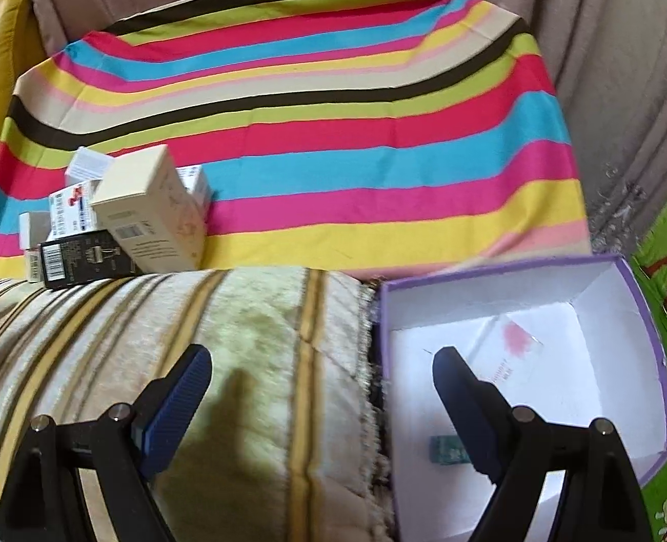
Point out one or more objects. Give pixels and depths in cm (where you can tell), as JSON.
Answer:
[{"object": "small teal packet", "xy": [446, 450], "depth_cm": 24.0}, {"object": "purple-rimmed box", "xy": [646, 311]}]

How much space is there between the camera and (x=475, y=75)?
326 millimetres

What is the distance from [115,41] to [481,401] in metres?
0.809

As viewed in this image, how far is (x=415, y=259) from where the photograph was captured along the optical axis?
0.802 feet

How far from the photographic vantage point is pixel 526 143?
0.793 ft

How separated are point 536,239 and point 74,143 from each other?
64.8 centimetres

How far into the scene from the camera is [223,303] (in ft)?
0.540

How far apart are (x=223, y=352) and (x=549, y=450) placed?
0.134m

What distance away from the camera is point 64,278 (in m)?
0.178

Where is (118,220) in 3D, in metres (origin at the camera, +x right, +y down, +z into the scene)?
(-0.142, -0.033, 0.173)

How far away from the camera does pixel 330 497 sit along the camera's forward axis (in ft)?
0.336

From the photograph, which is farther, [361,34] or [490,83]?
[361,34]

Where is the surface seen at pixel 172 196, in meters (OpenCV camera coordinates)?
(-0.111, -0.051, 0.194)

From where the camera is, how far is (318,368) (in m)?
0.148

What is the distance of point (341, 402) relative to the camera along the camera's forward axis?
140 millimetres

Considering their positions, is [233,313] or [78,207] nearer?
[233,313]

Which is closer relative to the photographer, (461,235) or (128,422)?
(128,422)

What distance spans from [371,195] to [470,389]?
0.220 meters
